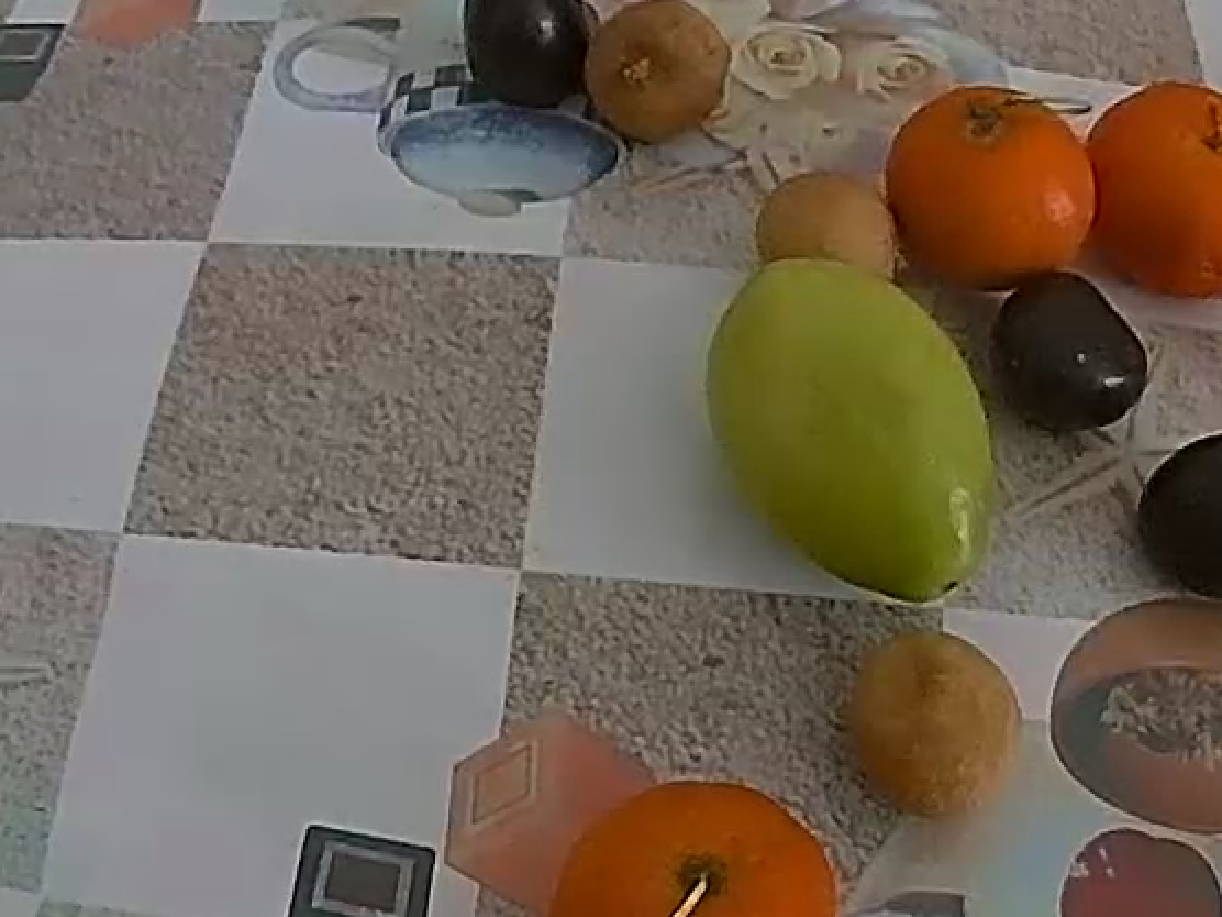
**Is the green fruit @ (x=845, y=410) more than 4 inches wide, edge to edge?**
no

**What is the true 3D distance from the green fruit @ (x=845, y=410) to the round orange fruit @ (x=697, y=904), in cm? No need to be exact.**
about 7 centimeters

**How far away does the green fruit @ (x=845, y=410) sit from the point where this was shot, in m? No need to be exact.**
about 0.18 meters

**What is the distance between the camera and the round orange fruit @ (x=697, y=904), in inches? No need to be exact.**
about 6 inches

